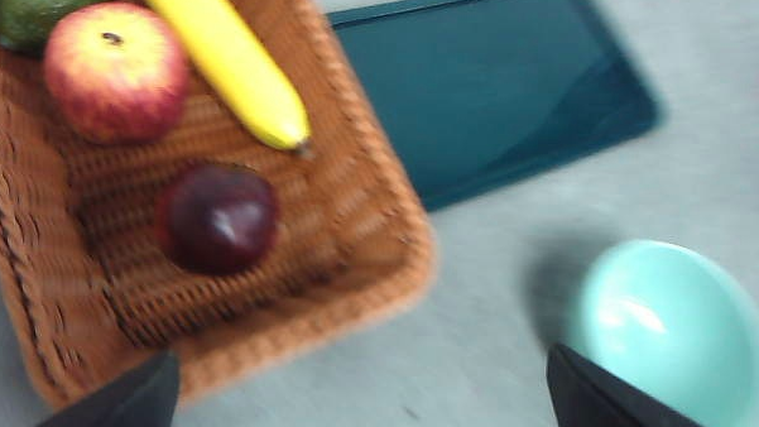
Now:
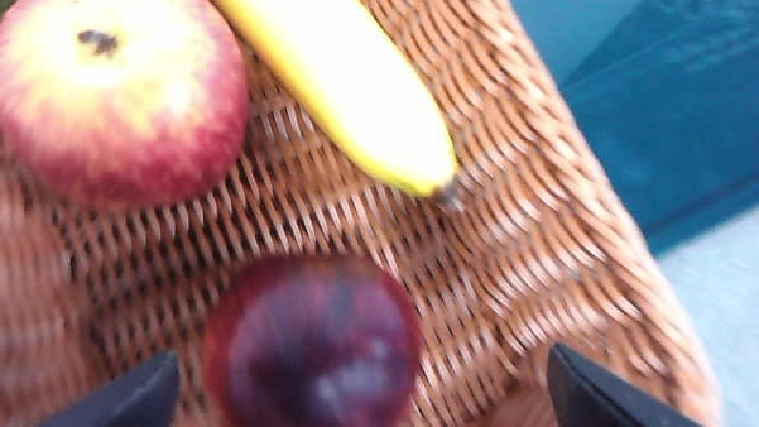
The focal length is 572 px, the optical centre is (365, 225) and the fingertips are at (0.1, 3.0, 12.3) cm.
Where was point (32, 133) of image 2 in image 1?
[73, 79]
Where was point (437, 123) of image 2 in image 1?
[300, 109]
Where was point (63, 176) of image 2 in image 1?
[85, 106]
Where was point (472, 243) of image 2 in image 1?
[322, 185]
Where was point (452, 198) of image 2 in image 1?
[306, 150]
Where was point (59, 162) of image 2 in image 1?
[85, 97]
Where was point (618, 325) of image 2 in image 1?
[392, 219]
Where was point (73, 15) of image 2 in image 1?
[100, 25]
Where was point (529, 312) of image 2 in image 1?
[353, 224]
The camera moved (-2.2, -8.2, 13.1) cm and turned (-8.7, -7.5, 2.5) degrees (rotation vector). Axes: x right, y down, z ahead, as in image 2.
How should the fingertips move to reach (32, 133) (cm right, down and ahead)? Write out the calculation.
Same point in image 1: (73, 79)
Lens distortion: small
Without the rotation = (73, 79) rotated by (8.7, 7.5, -2.5) degrees = (143, 5)
Parallax in y = 5 - 133 = -128 px
Pixels from centre = 5 - 225 = -220 px
Depth = (focal length · move down - pixels from centre · move ahead) / parallax = (572 · (-8.2) - (-220) · 13.1) / (-128) = (-4690.4 - (-2882)) / (-128) = -1808.4 / (-128) = 14.1 cm
Right of the camera = (x - centre x) · depth / focal length = (32 - 365) · 14.1 / 572 = -8.2 cm
Down from the camera = (y - centre y) · depth / focal length = (133 - 225) · 14.1 / 572 = -2.3 cm
From the fingertips = (right, down, depth) - fingertips = (-8.2, -2.3, 14.1) - (0.1, 3.0, 12.3) = (-8.3, -5.3, 1.8) cm
Between the fingers? no
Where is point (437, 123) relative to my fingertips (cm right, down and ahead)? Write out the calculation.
Same point in image 1: (300, 109)
Lens distortion: small
Without the rotation = (300, 109) rotated by (8.7, 7.5, -2.5) degrees = (367, 18)
Parallax in y = 18 - 123 = -105 px
Pixels from centre = 18 - 225 = -207 px
Depth = (focal length · move down - pixels from centre · move ahead) / parallax = (572 · (-8.2) - (-207) · 13.1) / (-105) = (-4690.4 - (-2711.7)) / (-105) = -1978.7 / (-105) = 18.8 cm
Right of the camera = (x - centre x) · depth / focal length = (437 - 365) · 18.8 / 572 = 2.4 cm
Down from the camera = (y - centre y) · depth / focal length = (123 - 225) · 18.8 / 572 = -3.4 cm
From the fingertips = (right, down, depth) - fingertips = (2.4, -3.4, 18.8) - (0.1, 3.0, 12.3) = (2.3, -6.4, 6.5) cm
Between the fingers? no
